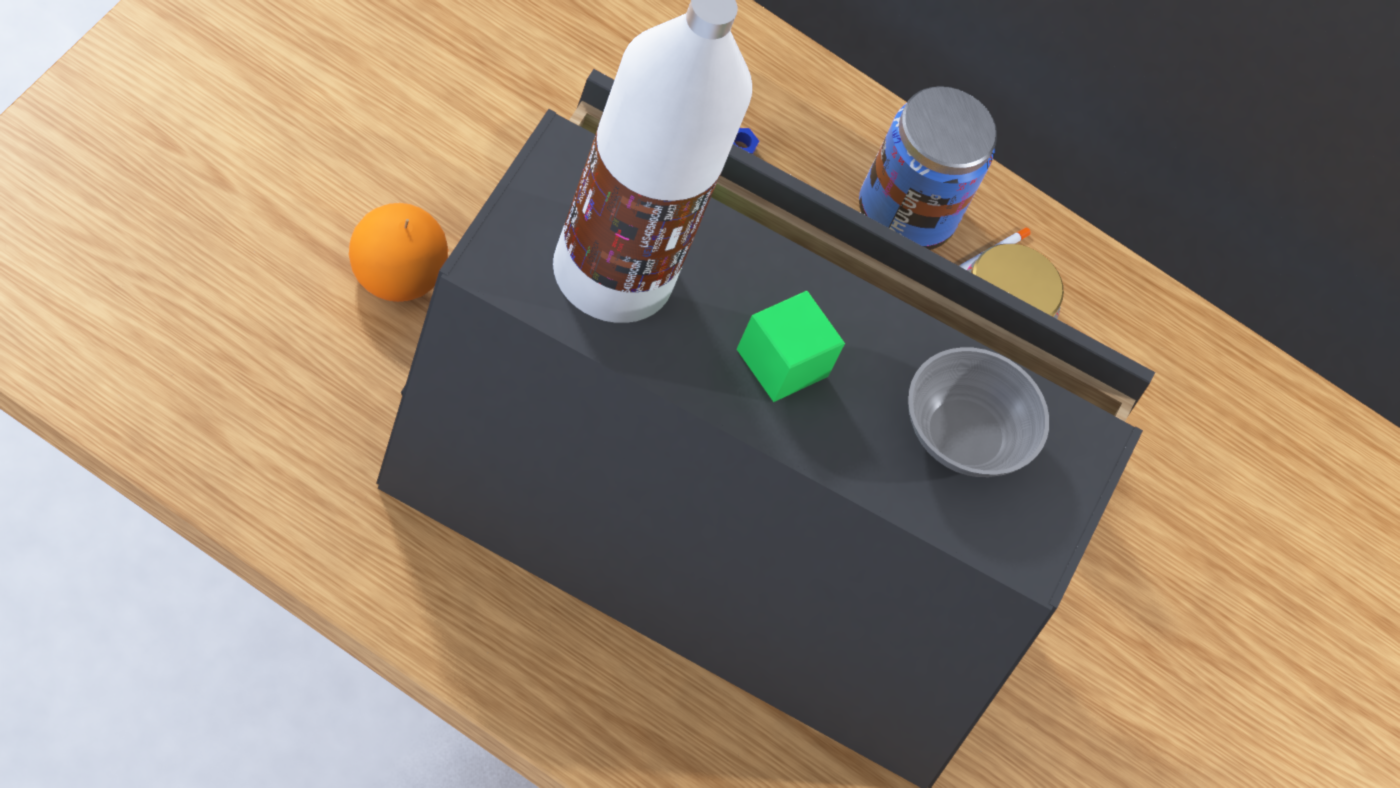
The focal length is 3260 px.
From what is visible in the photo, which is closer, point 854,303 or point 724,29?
point 724,29

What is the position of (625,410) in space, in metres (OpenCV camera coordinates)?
(-0.053, 0.012, 2.306)

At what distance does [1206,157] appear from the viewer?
287.0 centimetres

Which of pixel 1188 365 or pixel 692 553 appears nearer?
pixel 692 553

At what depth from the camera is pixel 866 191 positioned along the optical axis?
2762 mm

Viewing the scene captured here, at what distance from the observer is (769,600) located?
240.9 centimetres

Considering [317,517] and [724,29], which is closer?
[724,29]

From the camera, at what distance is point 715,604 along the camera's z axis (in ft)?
8.03

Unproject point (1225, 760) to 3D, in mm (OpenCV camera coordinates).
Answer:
(418, 291, 2589)

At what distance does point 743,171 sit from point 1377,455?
2.270 ft

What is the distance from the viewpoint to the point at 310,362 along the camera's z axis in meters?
2.58

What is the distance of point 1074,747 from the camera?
100.90 inches

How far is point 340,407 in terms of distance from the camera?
256.9 centimetres

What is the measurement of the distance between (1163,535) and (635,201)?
0.71m

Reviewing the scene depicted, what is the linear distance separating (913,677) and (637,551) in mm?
227

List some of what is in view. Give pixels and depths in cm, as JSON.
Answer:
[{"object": "bottle", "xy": [654, 164], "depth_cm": 213.7}, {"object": "bowl", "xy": [978, 412], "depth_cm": 232.4}]

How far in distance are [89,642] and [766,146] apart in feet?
3.40

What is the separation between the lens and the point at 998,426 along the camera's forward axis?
7.618 feet
